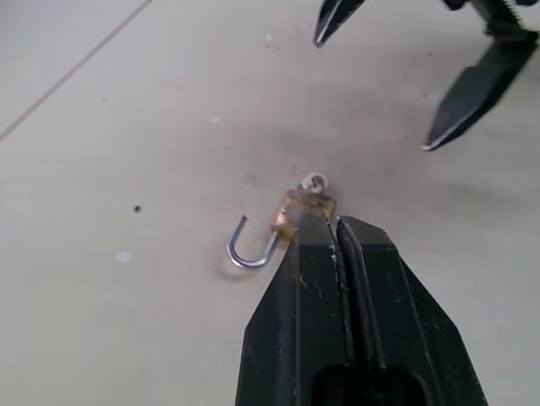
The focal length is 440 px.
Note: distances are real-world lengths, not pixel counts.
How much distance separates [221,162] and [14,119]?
11.9 cm

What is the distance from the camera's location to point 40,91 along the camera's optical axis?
0.852 ft

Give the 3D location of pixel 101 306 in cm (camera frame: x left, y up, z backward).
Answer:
(6.5, -4.0, -17.3)

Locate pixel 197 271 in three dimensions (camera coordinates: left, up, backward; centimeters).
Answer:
(2.9, -2.8, -18.4)

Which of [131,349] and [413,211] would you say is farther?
[413,211]

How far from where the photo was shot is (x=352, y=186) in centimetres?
21.3

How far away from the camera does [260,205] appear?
0.206m

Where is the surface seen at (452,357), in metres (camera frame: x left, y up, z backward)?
(-0.025, -0.022, -0.061)

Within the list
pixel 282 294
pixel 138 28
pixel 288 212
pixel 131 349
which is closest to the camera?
pixel 282 294

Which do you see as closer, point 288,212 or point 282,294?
point 282,294

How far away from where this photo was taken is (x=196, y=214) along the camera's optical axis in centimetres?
20.2

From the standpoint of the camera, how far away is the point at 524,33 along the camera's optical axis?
7.40 inches

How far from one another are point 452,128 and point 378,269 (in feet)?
0.507

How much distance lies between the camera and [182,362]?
0.160 metres

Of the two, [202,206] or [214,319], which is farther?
[202,206]

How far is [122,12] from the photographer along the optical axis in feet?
1.040

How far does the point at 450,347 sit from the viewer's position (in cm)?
6.2

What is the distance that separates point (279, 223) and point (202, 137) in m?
0.072

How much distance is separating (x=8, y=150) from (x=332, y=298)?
8.69 inches

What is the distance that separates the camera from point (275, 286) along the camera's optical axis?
7.3cm

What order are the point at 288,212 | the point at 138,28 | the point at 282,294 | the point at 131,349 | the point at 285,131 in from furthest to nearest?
the point at 138,28 → the point at 285,131 → the point at 288,212 → the point at 131,349 → the point at 282,294

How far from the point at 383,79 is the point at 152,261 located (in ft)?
0.561
